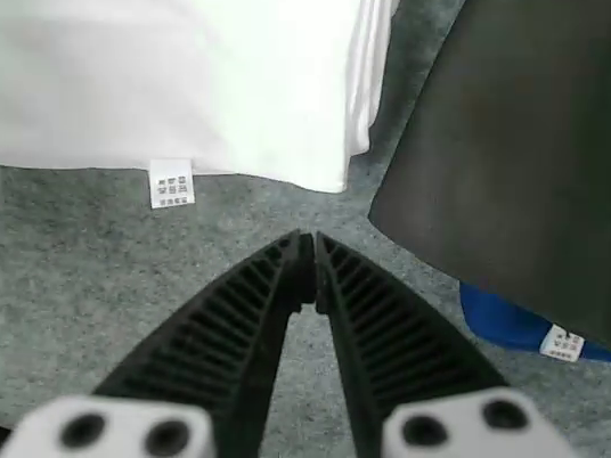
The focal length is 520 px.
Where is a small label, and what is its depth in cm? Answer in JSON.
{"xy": [170, 176], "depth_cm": 20.1}
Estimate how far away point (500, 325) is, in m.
0.189
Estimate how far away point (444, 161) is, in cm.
17.0
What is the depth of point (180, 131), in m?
0.191
